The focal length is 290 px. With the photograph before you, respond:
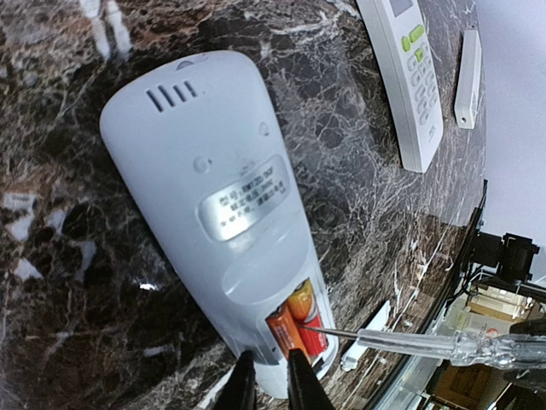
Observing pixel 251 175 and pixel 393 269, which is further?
pixel 393 269

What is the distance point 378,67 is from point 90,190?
14.8 cm

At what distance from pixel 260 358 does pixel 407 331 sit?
0.271m

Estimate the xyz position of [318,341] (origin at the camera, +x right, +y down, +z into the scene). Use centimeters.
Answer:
(2.1, 5.5, 10.9)

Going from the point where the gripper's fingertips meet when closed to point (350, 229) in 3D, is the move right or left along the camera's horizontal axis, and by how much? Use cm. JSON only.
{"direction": "right", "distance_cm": 4.1}

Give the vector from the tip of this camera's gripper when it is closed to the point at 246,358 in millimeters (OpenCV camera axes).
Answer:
(-8, -8, -11)

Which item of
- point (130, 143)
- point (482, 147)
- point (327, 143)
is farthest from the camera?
point (482, 147)

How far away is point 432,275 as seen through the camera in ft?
0.997

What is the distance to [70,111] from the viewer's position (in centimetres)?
5.6

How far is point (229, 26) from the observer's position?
0.259ft

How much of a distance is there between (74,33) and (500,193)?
2.651 ft

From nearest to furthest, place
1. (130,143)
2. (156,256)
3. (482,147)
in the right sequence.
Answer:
(130,143) < (156,256) < (482,147)

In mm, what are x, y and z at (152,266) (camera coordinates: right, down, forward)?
(-33, 17, 79)

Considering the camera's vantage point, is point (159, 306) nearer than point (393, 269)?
Yes

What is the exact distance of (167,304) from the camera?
84 mm

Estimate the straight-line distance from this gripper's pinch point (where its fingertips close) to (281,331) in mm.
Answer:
12

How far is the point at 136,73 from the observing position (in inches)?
2.56

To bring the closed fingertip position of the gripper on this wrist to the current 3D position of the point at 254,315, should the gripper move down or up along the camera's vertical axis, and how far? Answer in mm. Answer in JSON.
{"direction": "up", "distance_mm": 21}

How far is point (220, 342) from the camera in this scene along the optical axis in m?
0.102

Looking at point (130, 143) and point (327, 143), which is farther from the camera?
point (327, 143)

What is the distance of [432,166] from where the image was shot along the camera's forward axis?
224 millimetres

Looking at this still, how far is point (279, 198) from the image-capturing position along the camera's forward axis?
3.00 inches

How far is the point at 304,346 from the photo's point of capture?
0.339 ft

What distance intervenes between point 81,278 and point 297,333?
0.244ft

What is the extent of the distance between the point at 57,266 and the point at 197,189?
0.140ft

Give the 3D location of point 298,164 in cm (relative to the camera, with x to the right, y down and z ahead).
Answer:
(1.2, -1.6, 11.1)

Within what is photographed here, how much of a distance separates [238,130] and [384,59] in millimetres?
112
